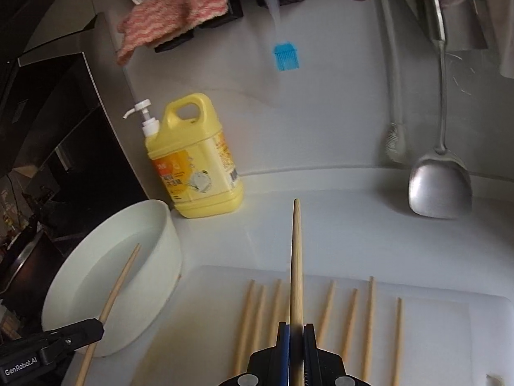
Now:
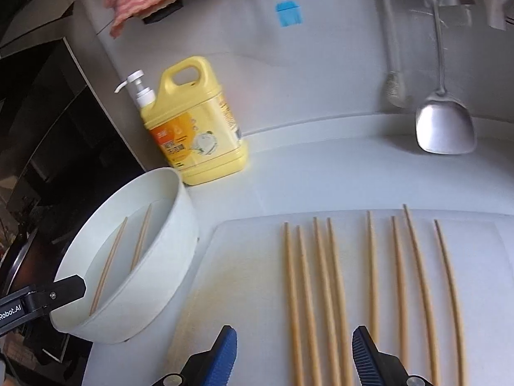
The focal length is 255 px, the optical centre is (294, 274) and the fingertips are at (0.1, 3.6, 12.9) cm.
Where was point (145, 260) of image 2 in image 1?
[127, 289]
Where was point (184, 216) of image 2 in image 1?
[168, 252]
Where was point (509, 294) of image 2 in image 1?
out of view
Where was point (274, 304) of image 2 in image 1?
[223, 363]
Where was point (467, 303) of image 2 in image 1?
out of view
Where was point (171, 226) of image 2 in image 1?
[153, 262]
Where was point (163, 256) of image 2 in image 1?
[143, 289]
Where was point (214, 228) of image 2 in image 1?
[193, 269]
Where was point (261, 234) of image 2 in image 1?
[229, 287]
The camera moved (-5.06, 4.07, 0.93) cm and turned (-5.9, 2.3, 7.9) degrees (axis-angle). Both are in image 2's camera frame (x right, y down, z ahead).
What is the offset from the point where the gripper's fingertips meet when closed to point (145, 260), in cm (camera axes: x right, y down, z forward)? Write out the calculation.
In image 1: (127, 289)
Lens distortion: too large to triangulate
Depth ~ 21.9 cm
Right of the camera ~ -14.6 cm
Down from the camera ~ -1.4 cm
From the fingertips = (right, down, depth) - fingertips = (-14.6, -1.4, 21.9) - (0.1, 3.6, 12.9) = (-14.7, -5.0, 9.0) cm
Between the fingers? no
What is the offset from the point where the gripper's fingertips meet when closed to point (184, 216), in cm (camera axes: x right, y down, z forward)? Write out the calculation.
In image 1: (168, 252)
Lens distortion: too large to triangulate
Depth ~ 27.8 cm
Right of the camera ~ -13.1 cm
Down from the camera ~ -6.9 cm
From the fingertips = (right, down, depth) - fingertips = (-13.1, -6.9, 27.8) - (0.1, 3.6, 12.9) = (-13.2, -10.5, 14.9) cm
Between the fingers? no
